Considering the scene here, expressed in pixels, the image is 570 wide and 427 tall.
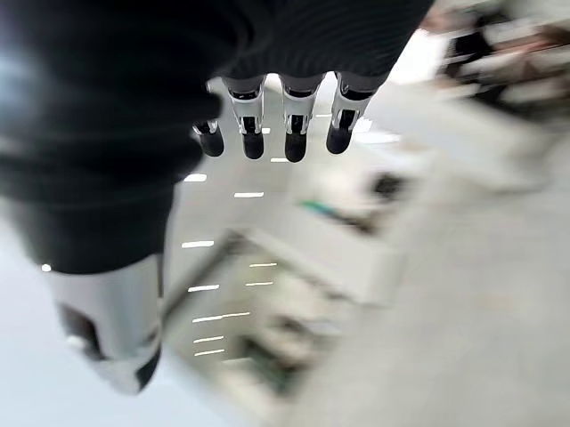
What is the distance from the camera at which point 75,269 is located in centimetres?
6.7

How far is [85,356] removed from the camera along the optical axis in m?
0.088

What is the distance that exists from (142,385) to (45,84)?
0.104m

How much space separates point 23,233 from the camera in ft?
0.198

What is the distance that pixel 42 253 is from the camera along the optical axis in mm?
64

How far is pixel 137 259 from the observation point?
7.1 cm

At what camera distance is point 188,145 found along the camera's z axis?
6.2 centimetres

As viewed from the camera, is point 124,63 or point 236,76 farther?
point 236,76

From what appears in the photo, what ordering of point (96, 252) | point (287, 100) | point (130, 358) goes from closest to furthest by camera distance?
1. point (96, 252)
2. point (130, 358)
3. point (287, 100)

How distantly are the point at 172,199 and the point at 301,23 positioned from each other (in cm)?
5.1

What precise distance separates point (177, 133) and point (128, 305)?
0.050 meters

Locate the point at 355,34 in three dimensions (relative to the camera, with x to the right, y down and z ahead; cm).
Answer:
(2.1, -4.7, 7.0)

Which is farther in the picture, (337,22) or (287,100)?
(287,100)

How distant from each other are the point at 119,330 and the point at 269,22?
0.089 meters

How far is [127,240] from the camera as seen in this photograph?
0.066 m

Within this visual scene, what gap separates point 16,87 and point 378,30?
3.02 inches

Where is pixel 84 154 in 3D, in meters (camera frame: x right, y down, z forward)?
(-0.034, -0.013, 0.051)

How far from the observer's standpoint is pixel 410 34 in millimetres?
77

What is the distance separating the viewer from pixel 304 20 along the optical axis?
6.5 cm

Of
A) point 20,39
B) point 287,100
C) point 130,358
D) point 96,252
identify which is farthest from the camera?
point 287,100

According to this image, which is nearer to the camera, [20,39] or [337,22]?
[20,39]

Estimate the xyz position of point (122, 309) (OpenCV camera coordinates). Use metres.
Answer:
(-0.041, 0.023, 0.078)

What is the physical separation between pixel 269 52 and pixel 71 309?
3.26 inches
